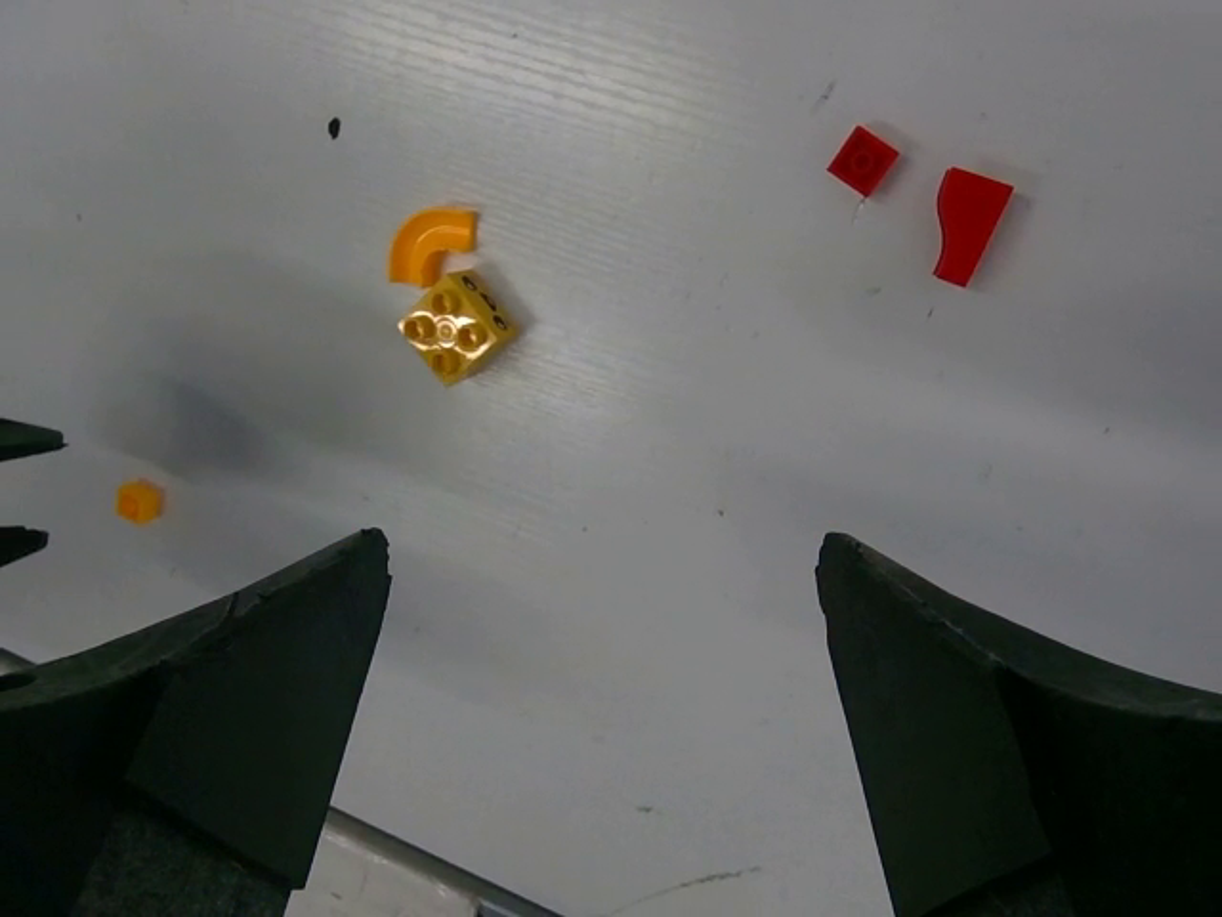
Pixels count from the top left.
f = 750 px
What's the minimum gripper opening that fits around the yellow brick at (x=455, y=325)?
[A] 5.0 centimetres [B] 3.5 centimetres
[B] 3.5 centimetres

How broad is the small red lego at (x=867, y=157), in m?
0.016 metres

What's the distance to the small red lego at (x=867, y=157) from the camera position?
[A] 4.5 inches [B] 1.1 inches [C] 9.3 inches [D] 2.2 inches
[C] 9.3 inches

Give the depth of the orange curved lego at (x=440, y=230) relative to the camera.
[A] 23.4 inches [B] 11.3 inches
[B] 11.3 inches

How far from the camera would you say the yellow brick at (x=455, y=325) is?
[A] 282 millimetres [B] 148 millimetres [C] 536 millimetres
[A] 282 millimetres

